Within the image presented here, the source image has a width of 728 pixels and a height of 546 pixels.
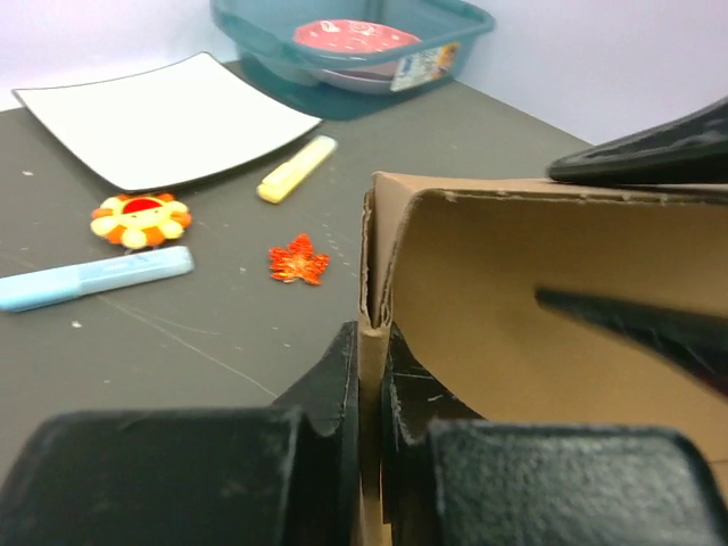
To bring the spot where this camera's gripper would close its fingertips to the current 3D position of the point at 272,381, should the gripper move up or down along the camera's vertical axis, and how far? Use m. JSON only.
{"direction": "down", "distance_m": 0.048}

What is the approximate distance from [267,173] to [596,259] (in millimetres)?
342

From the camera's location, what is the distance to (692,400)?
166mm

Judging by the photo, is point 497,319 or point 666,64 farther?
point 666,64

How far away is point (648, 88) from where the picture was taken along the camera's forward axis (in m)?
0.550

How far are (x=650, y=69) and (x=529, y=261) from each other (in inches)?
21.54

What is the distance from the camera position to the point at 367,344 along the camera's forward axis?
0.099 meters

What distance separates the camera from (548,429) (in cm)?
3.3

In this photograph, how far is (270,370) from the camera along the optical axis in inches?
11.15

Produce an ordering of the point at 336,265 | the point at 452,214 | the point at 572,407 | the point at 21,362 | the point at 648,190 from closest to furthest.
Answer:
the point at 648,190, the point at 452,214, the point at 572,407, the point at 21,362, the point at 336,265

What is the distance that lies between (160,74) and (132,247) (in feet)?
0.934

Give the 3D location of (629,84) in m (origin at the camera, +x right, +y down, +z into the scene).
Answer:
(0.332, -0.242, 0.562)

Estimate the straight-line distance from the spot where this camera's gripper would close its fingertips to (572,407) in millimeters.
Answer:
83

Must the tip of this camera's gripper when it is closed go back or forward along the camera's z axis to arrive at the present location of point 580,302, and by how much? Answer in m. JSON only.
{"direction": "back", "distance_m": 0.035}

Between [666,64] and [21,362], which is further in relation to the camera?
[666,64]

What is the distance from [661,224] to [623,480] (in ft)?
0.463

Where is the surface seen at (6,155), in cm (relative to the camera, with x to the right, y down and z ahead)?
(-32.5, -10.6, 39.3)

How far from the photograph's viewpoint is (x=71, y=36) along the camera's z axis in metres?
0.475

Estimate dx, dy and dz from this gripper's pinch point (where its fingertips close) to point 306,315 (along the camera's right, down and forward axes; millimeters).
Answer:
(-46, 11, 168)

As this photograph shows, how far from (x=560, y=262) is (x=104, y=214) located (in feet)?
1.065

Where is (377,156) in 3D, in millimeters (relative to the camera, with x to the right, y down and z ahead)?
(8, -126, 478)

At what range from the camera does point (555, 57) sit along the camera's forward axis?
0.605m

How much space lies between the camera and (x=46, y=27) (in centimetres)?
45.4

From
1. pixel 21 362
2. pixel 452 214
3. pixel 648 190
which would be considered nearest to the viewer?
pixel 648 190

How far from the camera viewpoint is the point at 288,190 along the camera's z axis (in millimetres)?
401

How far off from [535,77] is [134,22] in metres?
0.525

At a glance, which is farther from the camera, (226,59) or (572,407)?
(226,59)
